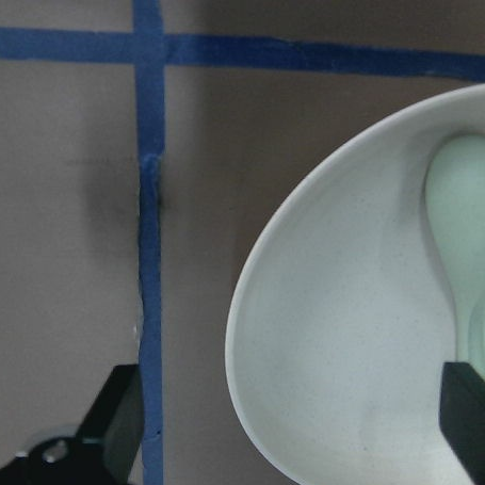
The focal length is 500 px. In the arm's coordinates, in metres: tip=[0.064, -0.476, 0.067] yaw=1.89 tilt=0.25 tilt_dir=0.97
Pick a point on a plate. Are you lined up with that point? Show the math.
Plate: pixel (339, 341)
Where the gripper would land: (266, 300)
Gap right in the picture ≈ 0.035 m
Gap up in the picture ≈ -0.031 m
Picture right, in the arm's axes = (cos(yaw), sin(yaw)) = (cos(1.89), sin(1.89)) = (-0.314, 0.949)
Picture up, in the arm's axes = (-sin(yaw), cos(yaw)) = (-0.949, -0.314)
Move = gap right × picture right + gap up × picture up = 0.035 × (-0.314, 0.949) + (-0.031) × (-0.949, -0.314) = (0.018, 0.043) m
New position = tip + move = (0.064, -0.476) + (0.018, 0.043) = (0.082, -0.433) m
Length of the move = √(0.018² + 0.043²) = 0.047 m
Lined up (within 0.02 m)? 0.047 ≥ 0.02, so no
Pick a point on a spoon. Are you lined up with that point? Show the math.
Spoon: pixel (470, 183)
Where the gripper would land: (266, 300)
Gap right in the picture ≈ 0.077 m
Gap up in the picture ≈ 0.047 m
Picture right, in the arm's axes = (cos(yaw), sin(yaw)) = (cos(1.89), sin(1.89)) = (-0.314, 0.949)
Picture up, in the arm's axes = (-sin(yaw), cos(yaw)) = (-0.949, -0.314)
Move = gap right × picture right + gap up × picture up = 0.077 × (-0.314, 0.949) + 0.047 × (-0.949, -0.314) = (-0.069, 0.058) m
New position = tip + move = (0.064, -0.476) + (-0.069, 0.058) = (-0.005, -0.418) m
Length of the move = √((-0.069)² + 0.058²) = 0.090 m
Lined up (within 0.02 m)? 0.090 ≥ 0.02, so no
